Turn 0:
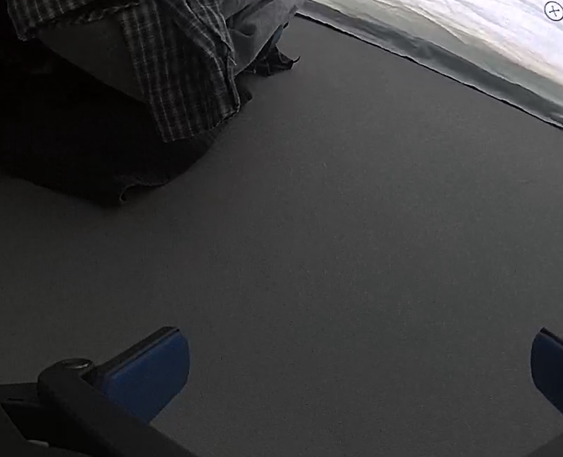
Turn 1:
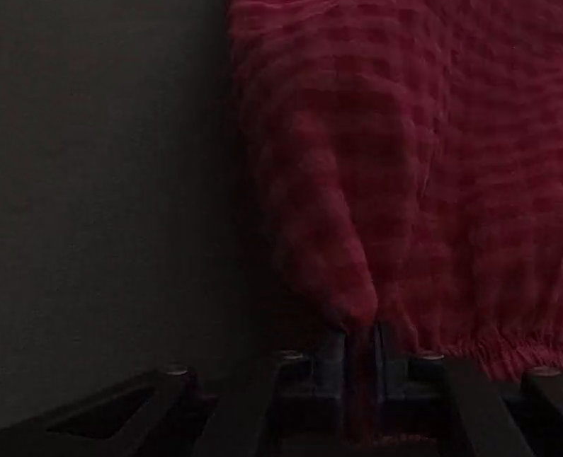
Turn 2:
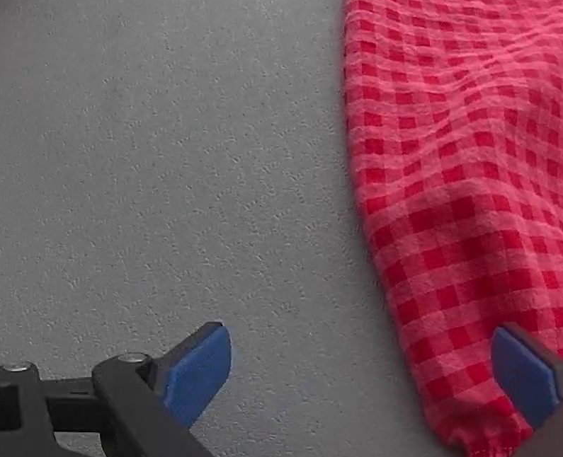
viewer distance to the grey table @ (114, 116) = 0.24 m
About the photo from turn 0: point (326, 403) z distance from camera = 0.35 m
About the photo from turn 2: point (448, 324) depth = 0.18 m
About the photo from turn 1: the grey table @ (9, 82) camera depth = 0.21 m
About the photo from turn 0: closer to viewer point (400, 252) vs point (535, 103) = Point (400, 252)
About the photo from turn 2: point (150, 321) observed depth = 0.20 m
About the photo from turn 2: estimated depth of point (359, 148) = 0.22 m
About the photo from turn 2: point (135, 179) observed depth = 0.23 m
